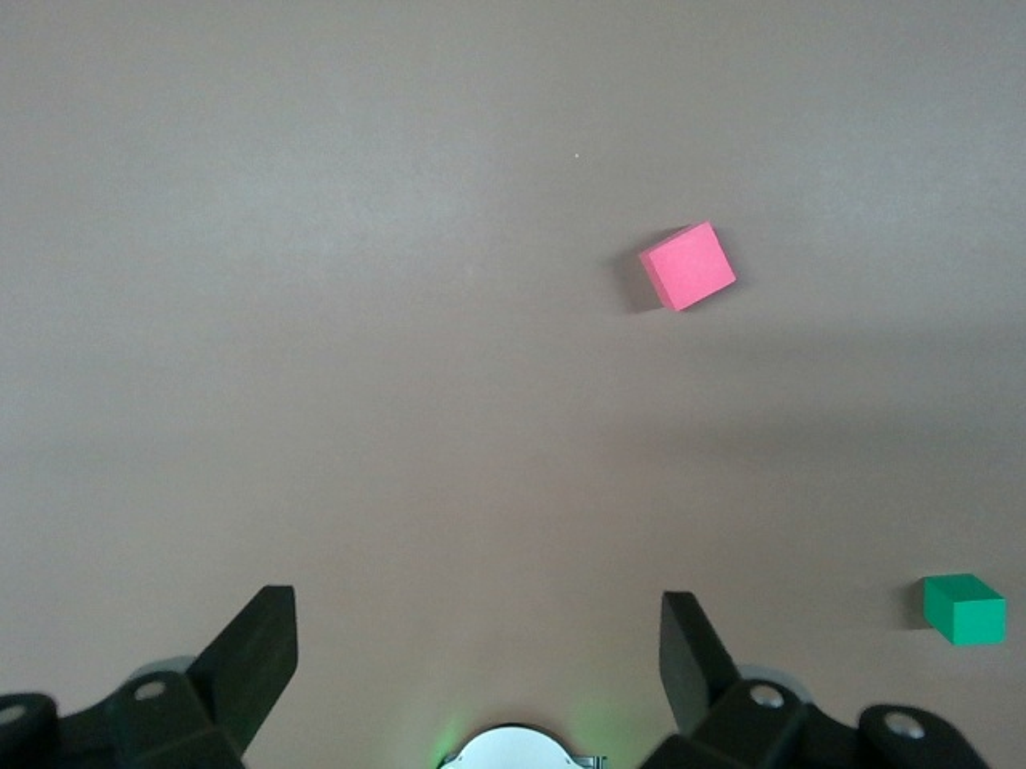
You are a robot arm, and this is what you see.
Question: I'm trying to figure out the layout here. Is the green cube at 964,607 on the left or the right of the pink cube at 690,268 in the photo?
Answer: Right

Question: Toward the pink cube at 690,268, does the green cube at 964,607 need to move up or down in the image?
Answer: Up

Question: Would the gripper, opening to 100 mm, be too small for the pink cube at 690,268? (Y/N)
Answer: N

